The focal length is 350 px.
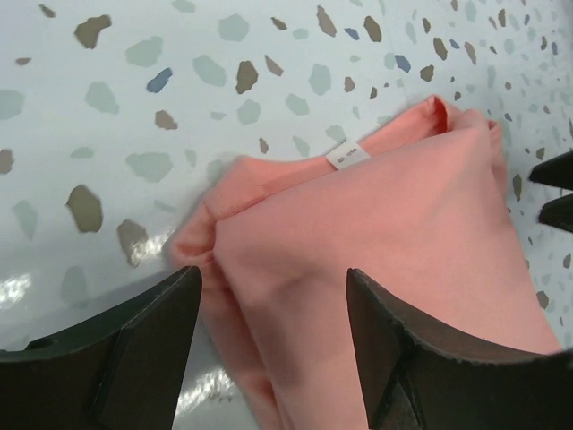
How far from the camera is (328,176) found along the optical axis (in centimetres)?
18.1

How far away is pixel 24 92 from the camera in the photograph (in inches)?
5.51

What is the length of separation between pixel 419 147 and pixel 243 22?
122 millimetres

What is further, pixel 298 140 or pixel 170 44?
pixel 298 140

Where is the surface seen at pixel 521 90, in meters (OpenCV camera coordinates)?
(0.218, -0.122, 0.329)

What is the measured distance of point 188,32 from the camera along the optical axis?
17.6 centimetres

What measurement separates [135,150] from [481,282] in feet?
0.701

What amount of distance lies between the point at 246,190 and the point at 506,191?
23.6cm

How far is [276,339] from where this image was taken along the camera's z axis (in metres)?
0.156

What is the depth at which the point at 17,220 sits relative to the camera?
134 mm

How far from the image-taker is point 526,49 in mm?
343

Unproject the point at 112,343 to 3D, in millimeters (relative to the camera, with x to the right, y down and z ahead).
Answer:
(-38, 27, 74)

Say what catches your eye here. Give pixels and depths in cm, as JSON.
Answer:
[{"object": "small white label", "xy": [346, 154], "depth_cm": 21.3}]

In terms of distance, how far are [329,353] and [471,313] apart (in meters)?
0.104

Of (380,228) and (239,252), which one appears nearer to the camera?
(239,252)

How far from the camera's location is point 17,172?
0.446ft

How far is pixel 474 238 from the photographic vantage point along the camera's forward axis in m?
0.221

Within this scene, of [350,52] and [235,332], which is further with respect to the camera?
[350,52]
